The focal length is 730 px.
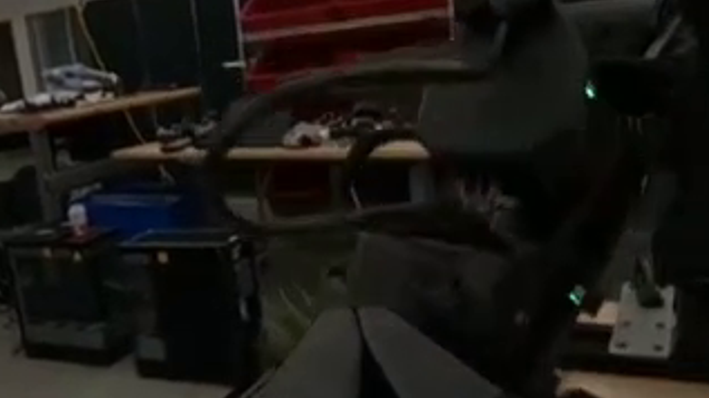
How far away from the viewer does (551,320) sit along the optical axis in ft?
0.977

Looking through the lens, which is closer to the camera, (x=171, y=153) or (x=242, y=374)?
(x=242, y=374)

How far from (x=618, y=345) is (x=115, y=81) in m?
3.663

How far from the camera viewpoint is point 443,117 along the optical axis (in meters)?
0.273

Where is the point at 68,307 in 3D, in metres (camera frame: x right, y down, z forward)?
(-1.190, 0.450, 2.891)

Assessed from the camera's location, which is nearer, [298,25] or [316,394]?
[316,394]

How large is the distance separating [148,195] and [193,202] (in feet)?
0.691

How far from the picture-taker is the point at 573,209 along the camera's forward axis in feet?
0.952

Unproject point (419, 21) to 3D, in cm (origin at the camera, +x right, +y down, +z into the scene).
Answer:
(30.6, -86.6, 360.3)

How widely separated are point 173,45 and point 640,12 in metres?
4.318

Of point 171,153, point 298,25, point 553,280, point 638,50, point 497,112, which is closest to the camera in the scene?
point 497,112

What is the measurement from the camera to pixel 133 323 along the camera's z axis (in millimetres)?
2824

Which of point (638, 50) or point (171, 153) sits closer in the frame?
point (638, 50)

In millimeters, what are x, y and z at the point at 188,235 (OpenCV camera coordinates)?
(-614, 136, 2626)

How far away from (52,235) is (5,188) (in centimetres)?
98.8

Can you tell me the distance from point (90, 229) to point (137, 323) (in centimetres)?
44.3

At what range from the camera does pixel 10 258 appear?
2947mm

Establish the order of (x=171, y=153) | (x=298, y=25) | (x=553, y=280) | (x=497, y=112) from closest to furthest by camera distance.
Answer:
1. (x=497, y=112)
2. (x=553, y=280)
3. (x=171, y=153)
4. (x=298, y=25)

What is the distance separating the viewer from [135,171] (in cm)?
372.1

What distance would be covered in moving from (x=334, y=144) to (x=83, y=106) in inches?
56.72

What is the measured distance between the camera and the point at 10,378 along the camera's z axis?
2.786 metres

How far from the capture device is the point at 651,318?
733 mm

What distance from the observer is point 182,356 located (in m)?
2.637
